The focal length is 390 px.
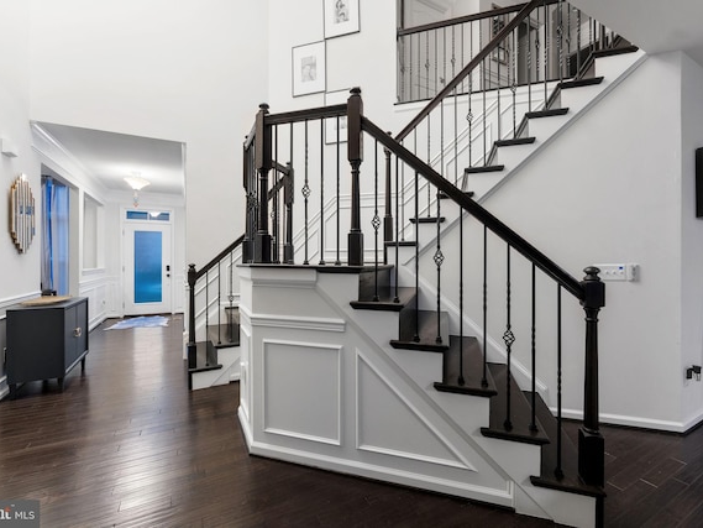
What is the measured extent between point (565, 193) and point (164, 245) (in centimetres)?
861

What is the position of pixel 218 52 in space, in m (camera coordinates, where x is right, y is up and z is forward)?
(-1.75, 2.77, 5.10)

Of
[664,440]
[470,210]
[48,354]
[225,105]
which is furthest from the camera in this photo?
[225,105]

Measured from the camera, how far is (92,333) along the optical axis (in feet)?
22.0

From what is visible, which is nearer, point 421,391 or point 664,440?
point 421,391

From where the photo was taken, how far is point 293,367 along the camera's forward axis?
7.73 ft

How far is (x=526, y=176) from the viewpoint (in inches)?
119

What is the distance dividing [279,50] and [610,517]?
5.43 meters

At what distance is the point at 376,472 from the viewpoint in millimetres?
2182

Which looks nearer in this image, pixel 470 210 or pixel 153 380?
pixel 470 210

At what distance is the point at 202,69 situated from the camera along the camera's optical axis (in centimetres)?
501

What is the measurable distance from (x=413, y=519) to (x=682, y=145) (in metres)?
2.96

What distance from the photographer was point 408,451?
213 centimetres

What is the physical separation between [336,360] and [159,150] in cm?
444

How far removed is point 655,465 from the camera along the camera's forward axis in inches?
91.1

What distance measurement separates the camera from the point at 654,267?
9.03 ft

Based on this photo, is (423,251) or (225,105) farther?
(225,105)

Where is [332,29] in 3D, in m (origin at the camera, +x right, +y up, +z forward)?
(-0.22, 2.83, 4.69)

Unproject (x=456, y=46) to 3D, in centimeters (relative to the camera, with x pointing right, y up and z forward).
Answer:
(154, 320, 573)

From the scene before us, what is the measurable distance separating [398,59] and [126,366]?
4813 mm

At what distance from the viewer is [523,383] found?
3079 mm

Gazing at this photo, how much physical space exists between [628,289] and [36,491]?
12.8 feet

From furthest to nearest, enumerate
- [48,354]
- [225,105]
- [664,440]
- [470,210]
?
[225,105], [48,354], [664,440], [470,210]
